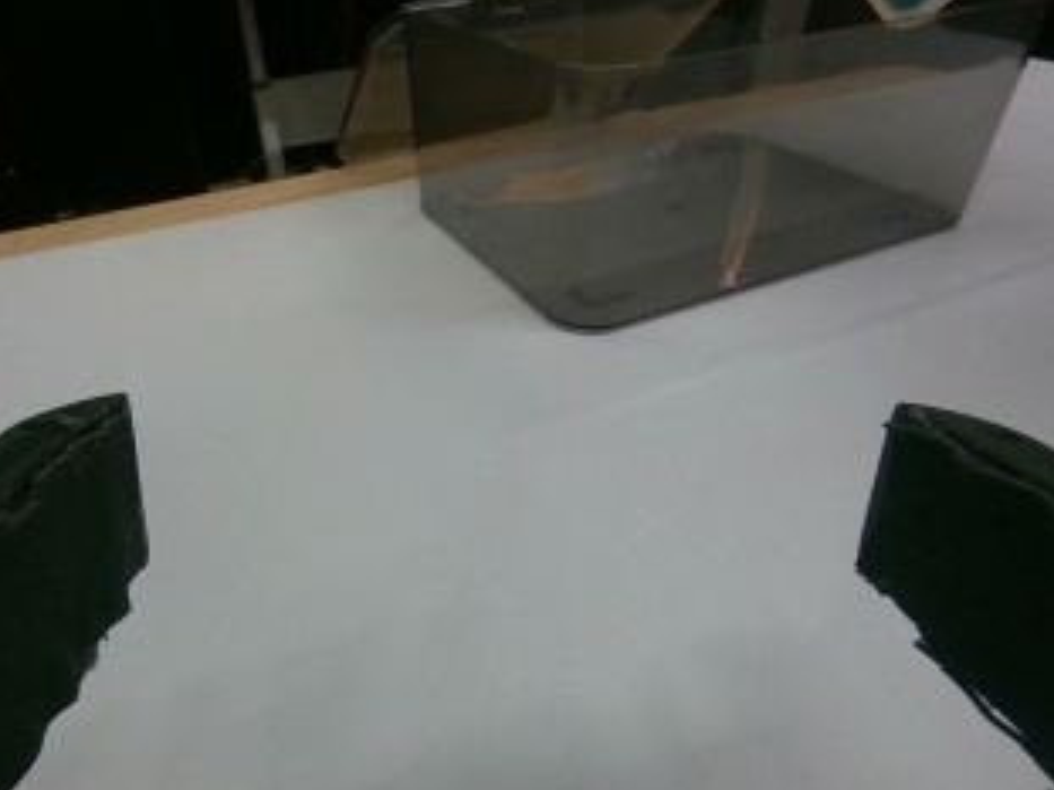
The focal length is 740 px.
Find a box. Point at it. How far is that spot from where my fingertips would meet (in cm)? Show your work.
Where the fingertips would meet: at (496, 449), depth ≈ 11.4 cm
Box: at (686, 144), depth ≈ 25.8 cm
Ahead = object depth - fingertip depth = 25.8 - 11.4 = 14.4 cm
Right of the fingertips ≈ 7.9 cm
Down from the fingertips ≈ -9.8 cm
Distance = √(ahead² + right² + down²) = √(14.4² + 7.9² + (-9.8)²) = 19.1 cm
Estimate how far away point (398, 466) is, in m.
0.235
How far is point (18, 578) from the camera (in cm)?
6.6
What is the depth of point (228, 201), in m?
0.430
